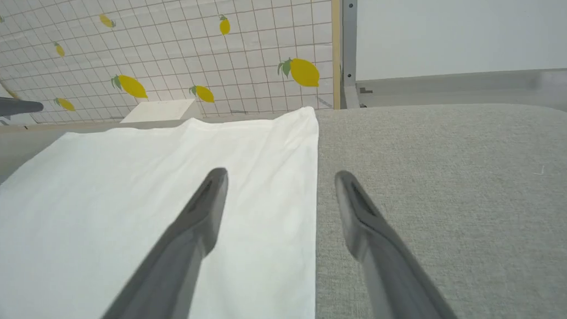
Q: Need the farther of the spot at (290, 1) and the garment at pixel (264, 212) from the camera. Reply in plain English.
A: It would be the spot at (290, 1).
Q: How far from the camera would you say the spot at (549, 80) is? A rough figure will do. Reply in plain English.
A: Somewhere near 83 cm.
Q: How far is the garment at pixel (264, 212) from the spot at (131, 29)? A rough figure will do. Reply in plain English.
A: It comes to 78 cm.
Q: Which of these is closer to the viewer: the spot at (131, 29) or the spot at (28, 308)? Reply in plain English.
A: The spot at (28, 308) is nearer.
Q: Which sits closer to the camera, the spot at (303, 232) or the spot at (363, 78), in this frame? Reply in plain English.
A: The nearer one is the spot at (303, 232).
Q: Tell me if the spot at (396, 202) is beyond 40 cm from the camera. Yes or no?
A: No.
